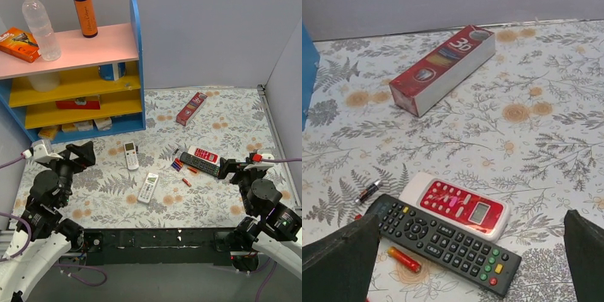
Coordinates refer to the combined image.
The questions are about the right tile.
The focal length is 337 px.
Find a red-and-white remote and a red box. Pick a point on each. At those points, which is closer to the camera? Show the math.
Red-and-white remote: at (457, 205), depth ~ 39.7 cm
Red box: at (442, 68), depth ~ 51.8 cm
Depths: 39.7 < 51.8
Answer: red-and-white remote
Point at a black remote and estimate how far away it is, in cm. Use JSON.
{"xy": [449, 245], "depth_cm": 36.4}
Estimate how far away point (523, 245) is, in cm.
37.9
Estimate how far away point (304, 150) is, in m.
0.50
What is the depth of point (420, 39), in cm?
63.7
